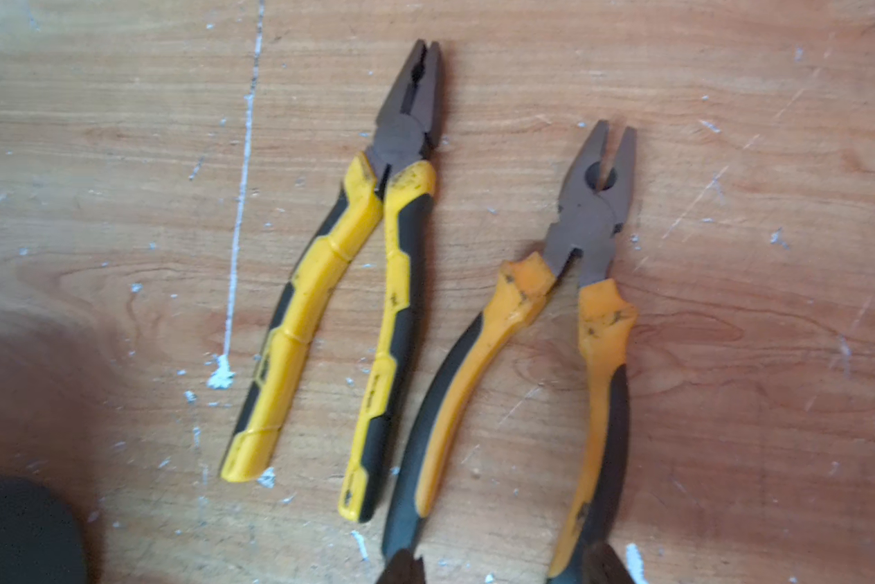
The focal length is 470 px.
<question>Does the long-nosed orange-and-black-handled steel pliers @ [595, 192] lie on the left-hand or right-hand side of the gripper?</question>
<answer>Right</answer>
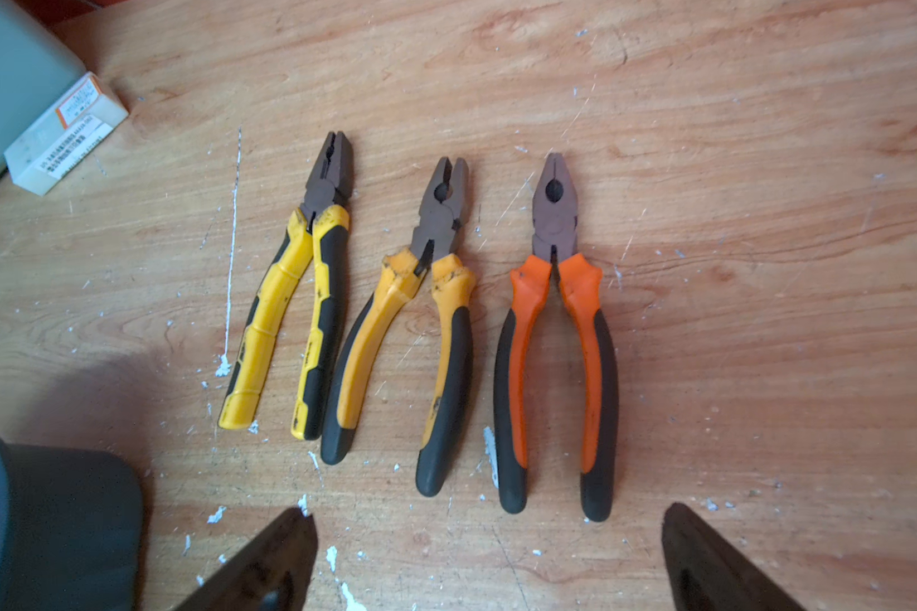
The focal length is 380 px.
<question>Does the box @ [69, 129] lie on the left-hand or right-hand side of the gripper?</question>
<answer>Left</answer>
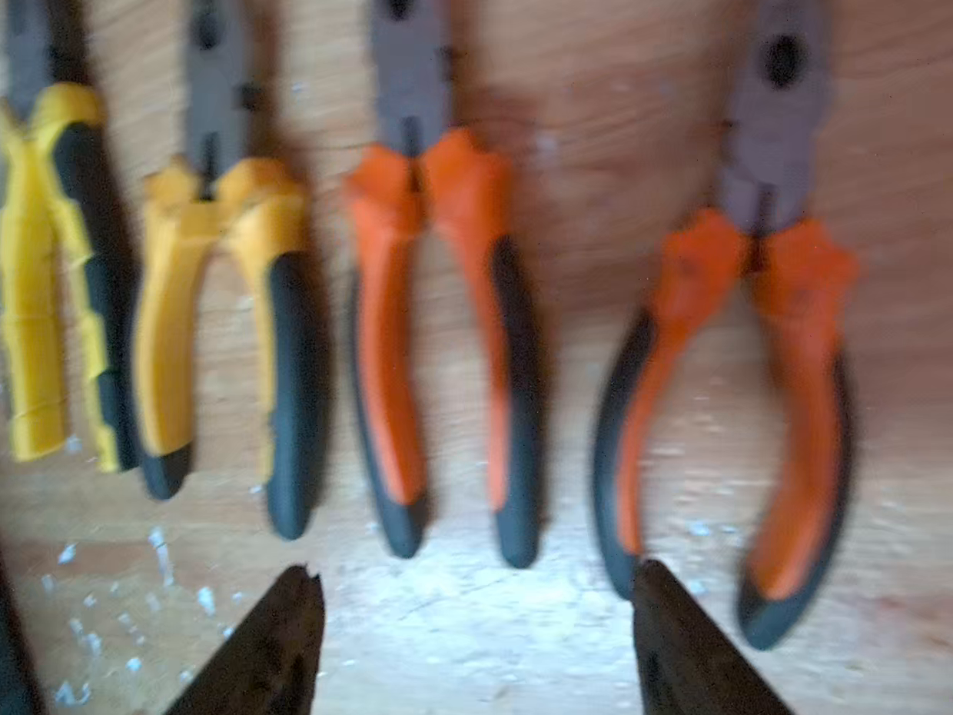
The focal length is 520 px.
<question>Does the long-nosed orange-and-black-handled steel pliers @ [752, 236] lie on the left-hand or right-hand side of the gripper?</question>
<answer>Right</answer>
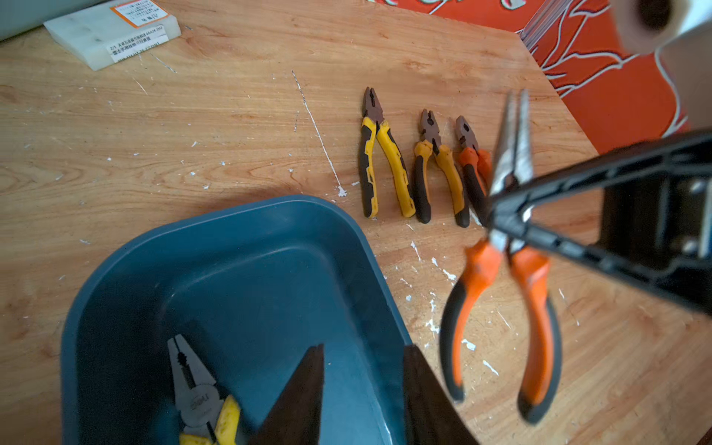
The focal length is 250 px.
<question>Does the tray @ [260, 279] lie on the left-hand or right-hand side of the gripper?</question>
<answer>Left</answer>
